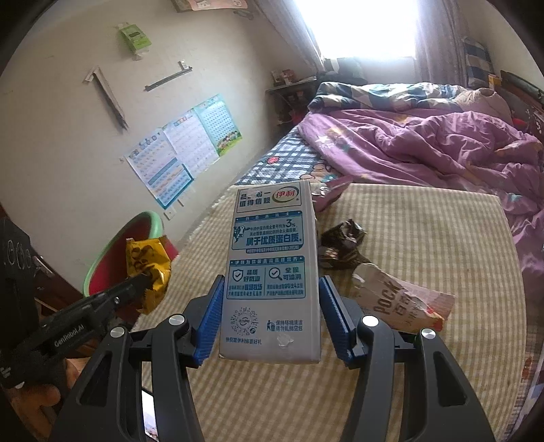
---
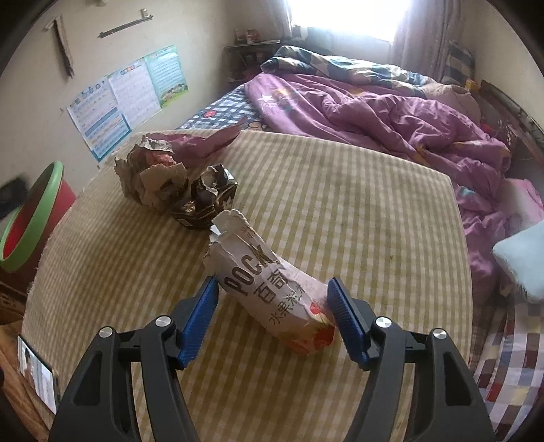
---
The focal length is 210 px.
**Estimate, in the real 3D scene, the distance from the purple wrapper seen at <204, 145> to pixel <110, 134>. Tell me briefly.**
Looks like 165.3 centimeters.

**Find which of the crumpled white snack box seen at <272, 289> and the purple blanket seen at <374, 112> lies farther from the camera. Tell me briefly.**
the purple blanket

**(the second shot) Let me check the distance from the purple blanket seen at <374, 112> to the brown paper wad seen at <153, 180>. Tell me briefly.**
Around 83.3 centimeters, point to point.

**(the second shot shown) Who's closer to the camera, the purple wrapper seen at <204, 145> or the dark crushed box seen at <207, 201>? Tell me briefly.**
Looks like the dark crushed box.

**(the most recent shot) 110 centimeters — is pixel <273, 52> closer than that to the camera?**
no

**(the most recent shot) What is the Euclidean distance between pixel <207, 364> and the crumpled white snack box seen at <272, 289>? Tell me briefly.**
About 7.6 centimeters.

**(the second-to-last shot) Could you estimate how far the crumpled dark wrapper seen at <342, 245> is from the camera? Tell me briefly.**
It's about 21.3 centimeters away.

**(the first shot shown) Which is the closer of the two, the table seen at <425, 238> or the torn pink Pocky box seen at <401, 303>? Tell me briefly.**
The torn pink Pocky box, I think.

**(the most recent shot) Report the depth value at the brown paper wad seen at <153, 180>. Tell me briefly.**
Its depth is about 16.0 centimeters.

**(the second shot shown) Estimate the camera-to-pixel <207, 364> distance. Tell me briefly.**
It's roughly 11.7 centimeters from the lens.

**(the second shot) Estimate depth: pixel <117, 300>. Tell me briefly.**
Its depth is about 14.3 centimeters.

